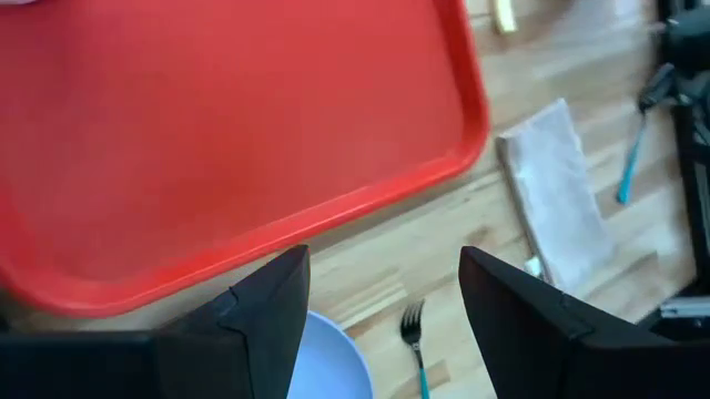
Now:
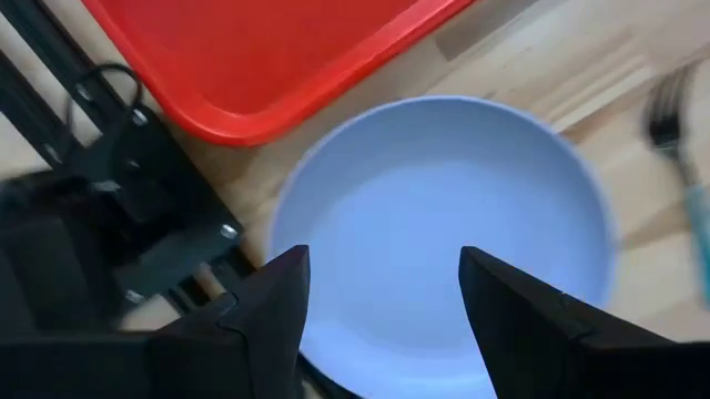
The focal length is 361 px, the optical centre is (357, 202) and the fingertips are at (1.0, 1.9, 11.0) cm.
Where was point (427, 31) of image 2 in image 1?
[289, 243]
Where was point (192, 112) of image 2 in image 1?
[31, 277]
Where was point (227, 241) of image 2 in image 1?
out of view
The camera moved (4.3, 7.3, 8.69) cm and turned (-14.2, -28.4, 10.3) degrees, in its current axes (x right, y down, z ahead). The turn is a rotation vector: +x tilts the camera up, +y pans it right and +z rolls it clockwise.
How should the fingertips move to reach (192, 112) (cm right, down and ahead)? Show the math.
Match in image 1: (31, 277)
Lens distortion: small
Without the rotation = (31, 277) rotated by (14.2, 28.4, -10.3) degrees = (279, 208)
Parallax in y = 208 - 112 = 96 px
Pixels from centre = 208 - 202 = 6 px
Depth = (focal length · move down - pixels from centre · move ahead) / parallax = (361 · 7.3 - 6 · 8.69) / 96 = (2635.3 - 52.14) / 96 = 2583.16 / 96 = 26.9 cm
Right of the camera ≈ -12.5 cm
Down from the camera ≈ -6.8 cm
From the fingertips = (right, down, depth) - fingertips = (-12.5, -6.8, 26.9) - (1.0, 1.9, 11.0) = (-13.5, -8.7, 15.9) cm
Would the fingertips close on that exact spot? no
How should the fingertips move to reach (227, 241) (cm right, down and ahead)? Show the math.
Match in image 1: out of view, so can't triangulate
Depth ≈ 27.8 cm
Right of the camera = (x - centre x) · depth / focal length = (227 - 357) · 27.8 / 361 = -10.0 cm
Down from the camera = (y - centre y) · depth / focal length = (241 - 202) · 27.8 / 361 = 3.0 cm
From the fingertips = (right, down, depth) - fingertips = (-10.0, 3.0, 27.8) - (1.0, 1.9, 11.0) = (-11.0, 1.1, 16.8) cm
Would the fingertips close on that exact spot? no
